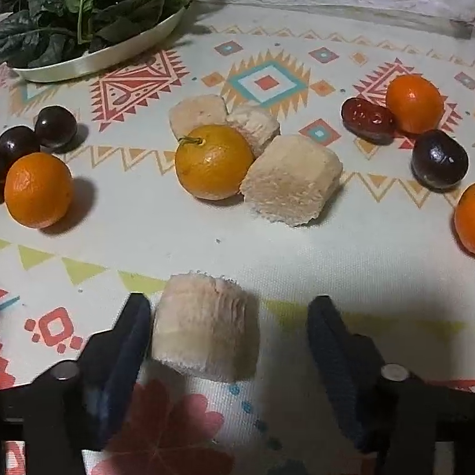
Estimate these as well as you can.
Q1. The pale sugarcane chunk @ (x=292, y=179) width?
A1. Around 0.031 meters across.

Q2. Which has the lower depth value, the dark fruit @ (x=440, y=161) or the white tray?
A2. The dark fruit is closer.

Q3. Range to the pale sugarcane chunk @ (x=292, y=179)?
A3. The pale sugarcane chunk @ (x=292, y=179) sits about 0.132 meters away.

